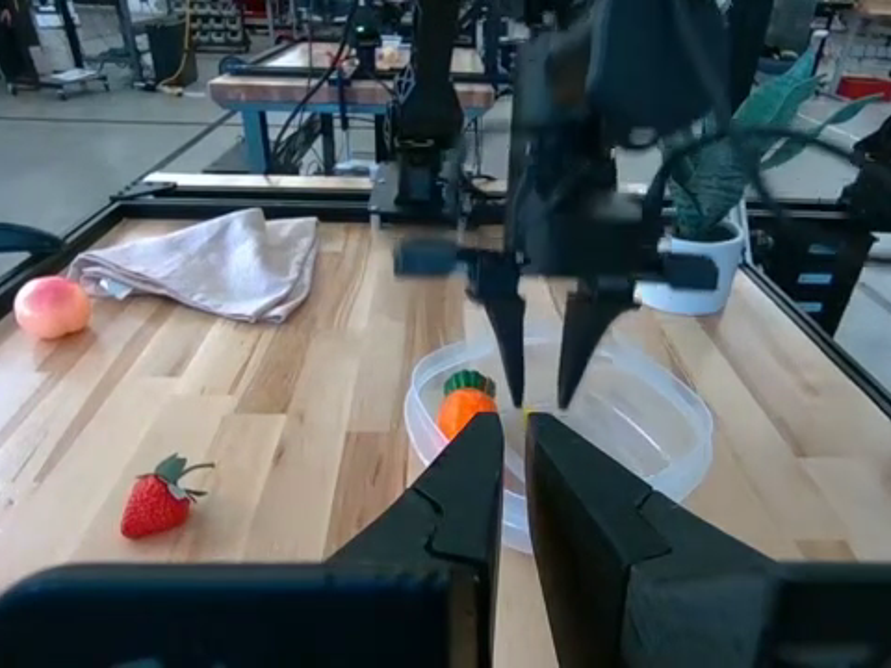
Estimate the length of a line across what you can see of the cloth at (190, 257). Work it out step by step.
Actual span ≈ 19.0 cm
Edges: (115, 247), (310, 273)
Apparent span = sqrt((310 - 115)^2 + (273 - 247)^2) = 197 px
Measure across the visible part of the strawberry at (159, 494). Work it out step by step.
Actual span ≈ 3.3 cm
Edges: (138, 479), (188, 514)
Apparent span = sqrt((188 - 138)^2 + (514 - 479)^2) = 61 px
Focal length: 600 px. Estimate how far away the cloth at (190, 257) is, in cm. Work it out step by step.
Depth = focal length * actual span / apparent span = 600 * 19.0 / 197 = 57.9 cm
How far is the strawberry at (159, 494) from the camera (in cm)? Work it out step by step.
Depth = focal length * actual span / apparent span = 600 * 3.3 / 61 = 32.5 cm
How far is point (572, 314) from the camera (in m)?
0.339
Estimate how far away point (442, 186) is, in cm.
75.0
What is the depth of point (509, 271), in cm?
32.9
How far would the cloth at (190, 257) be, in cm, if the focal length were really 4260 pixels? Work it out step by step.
Depth = focal length * actual span / apparent span = 4260 * 19.0 / 197 = 410.9 cm
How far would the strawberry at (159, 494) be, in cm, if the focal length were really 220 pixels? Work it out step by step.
Depth = focal length * actual span / apparent span = 220 * 3.3 / 61 = 11.9 cm
